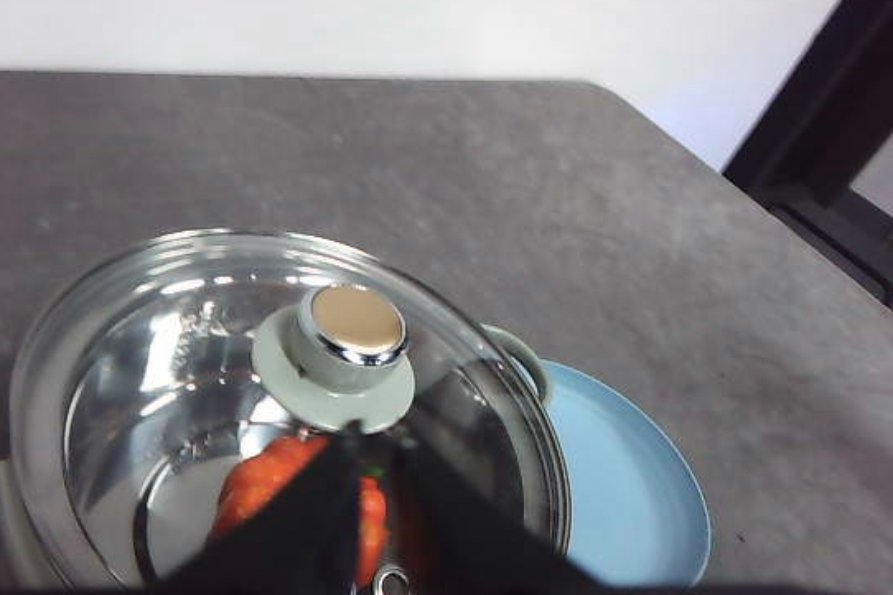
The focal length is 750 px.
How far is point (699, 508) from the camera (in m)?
0.517
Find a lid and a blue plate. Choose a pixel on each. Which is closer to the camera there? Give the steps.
Lid: at (173, 361), depth: about 37.8 cm
Blue plate: at (638, 506), depth: about 52.5 cm
Depths: 37.8 < 52.5
Answer: lid
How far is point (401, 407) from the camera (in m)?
0.297
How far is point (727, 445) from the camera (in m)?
0.612
